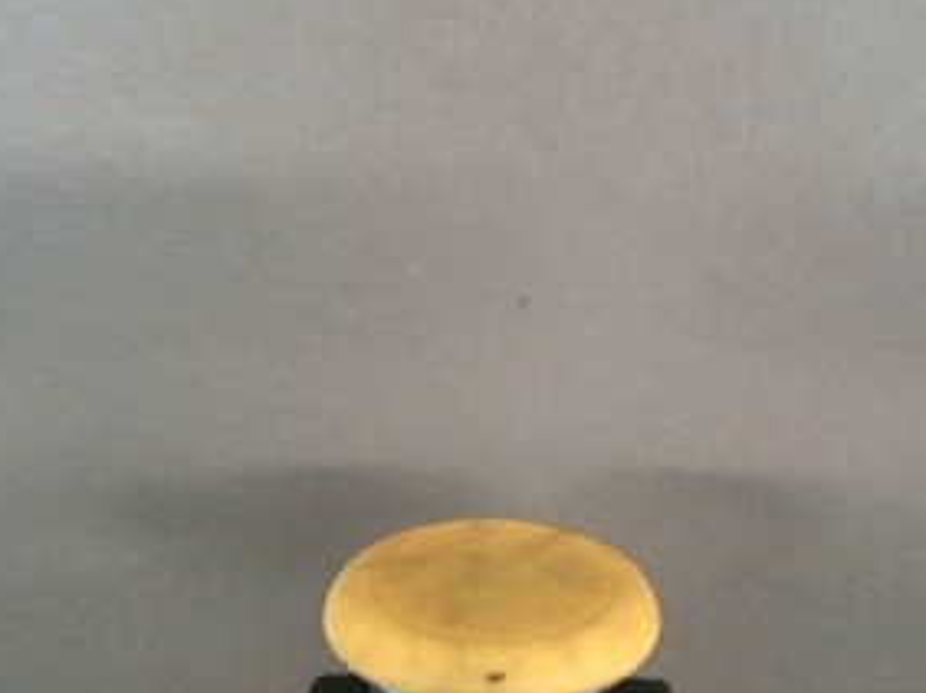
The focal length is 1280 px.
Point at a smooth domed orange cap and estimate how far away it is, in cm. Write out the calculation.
Pixel: (481, 619)
Opposite edges: (323, 619), (658, 619)
Size in pixels = 658 - 323 = 335 px
Real size ≈ 4.0 cm
Depth = focal length · real size / size in pixels = 1280 · 4.0 / 335 = 15.3 cm
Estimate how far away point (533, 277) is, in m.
0.210
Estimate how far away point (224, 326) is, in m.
0.213
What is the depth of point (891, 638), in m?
0.217
